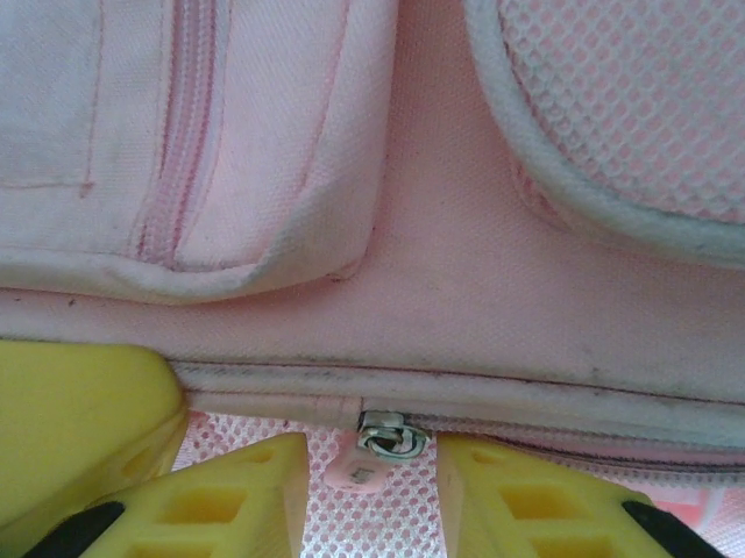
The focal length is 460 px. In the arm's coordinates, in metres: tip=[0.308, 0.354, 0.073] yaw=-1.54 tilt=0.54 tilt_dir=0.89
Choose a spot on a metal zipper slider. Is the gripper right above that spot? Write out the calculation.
Metal zipper slider: at (391, 434)
Where the gripper would land: (375, 456)
Error right in the image ≈ 0.006 m
Error up in the image ≈ 0.010 m
Image right, in the arm's axes = (cos(yaw), sin(yaw)) = (cos(-1.54), sin(-1.54)) = (0.031, -1.000)
Image up, in the arm's axes = (-sin(yaw), cos(yaw)) = (1.000, 0.031)
Move = error right × image right + error up × image up = 0.006 × (0.031, -1.000) + 0.010 × (1.000, 0.031) = (0.010, -0.006) m
Target = tip + move = (0.308, 0.354) + (0.010, -0.006) = (0.318, 0.348) m
Length of the move = √(0.010² + (-0.006)²) = 0.012 m
Lined up (within 0.02 m)? 0.012 < 0.02, so yes
